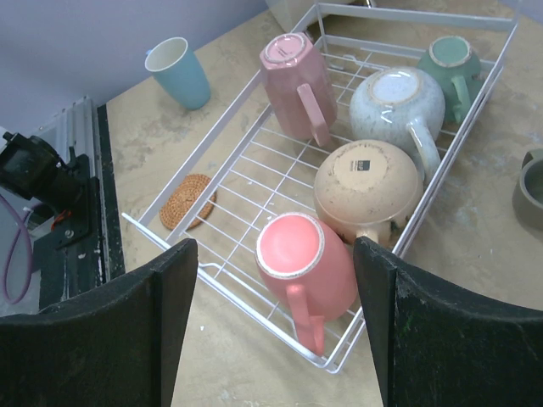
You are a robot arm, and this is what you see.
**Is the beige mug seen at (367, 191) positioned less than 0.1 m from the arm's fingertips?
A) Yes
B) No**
B)

